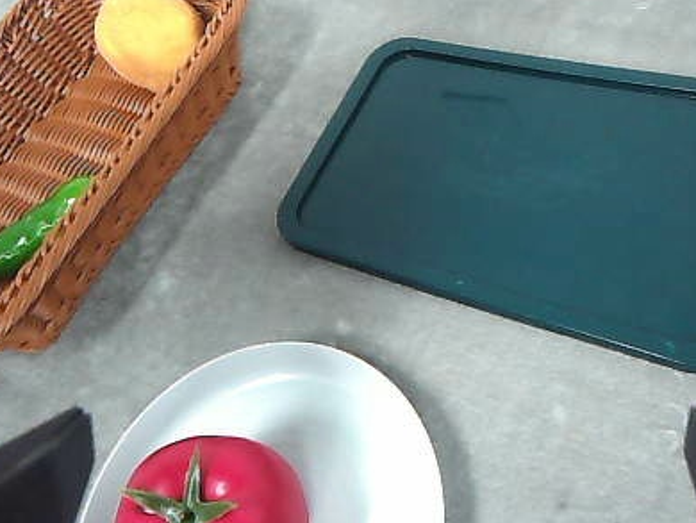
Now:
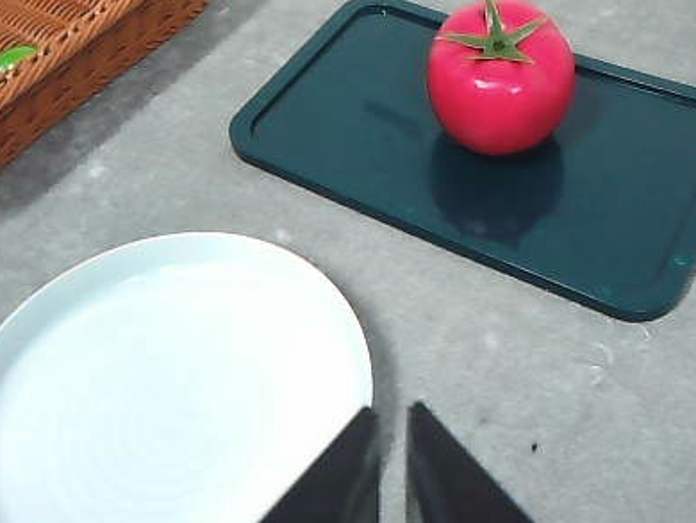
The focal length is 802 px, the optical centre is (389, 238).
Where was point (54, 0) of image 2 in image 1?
[102, 111]
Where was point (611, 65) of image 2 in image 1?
[652, 73]
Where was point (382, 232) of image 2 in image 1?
[438, 307]
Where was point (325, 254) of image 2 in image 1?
[385, 340]
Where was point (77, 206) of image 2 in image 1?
[154, 323]
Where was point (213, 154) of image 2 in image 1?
[267, 247]
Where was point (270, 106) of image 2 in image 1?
[313, 185]
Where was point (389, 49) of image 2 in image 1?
[420, 97]
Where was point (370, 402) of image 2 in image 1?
[442, 502]
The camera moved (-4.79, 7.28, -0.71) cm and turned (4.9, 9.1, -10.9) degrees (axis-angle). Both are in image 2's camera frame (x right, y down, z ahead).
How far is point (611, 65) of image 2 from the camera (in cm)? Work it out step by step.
Same point in image 1: (652, 73)
Lens distortion: small
Corrected for the turn = (652, 73) rotated by (-4.9, -9.1, 10.9) degrees = (534, 186)
Disparity in y = 186 − 65 = 121 px
Pixels from centre = 186 − 238 = -52 px
Depth = (focal length × move down − pixels from centre × move ahead) / disparity = (802 × 7.28 − (-52) × (-0.71)) / 121 = (5838.56 − 36.92) / 121 = 5801.64 / 121 = 47.9 cm
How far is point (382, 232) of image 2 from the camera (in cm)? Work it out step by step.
Same point in image 1: (438, 307)
Lens distortion: small
Corrected for the turn = (438, 307) rotated by (-4.9, -9.1, 10.9) degrees = (290, 373)
Disparity in y = 373 − 232 = 141 px
Pixels from centre = 373 − 238 = 135 px
Depth = (focal length × move down − pixels from centre × move ahead) / disparity = (802 × 7.28 − 135 × (-0.71)) / 141 = (5838.56 − (-95.85)) / 141 = 5934.41 / 141 = 42.1 cm
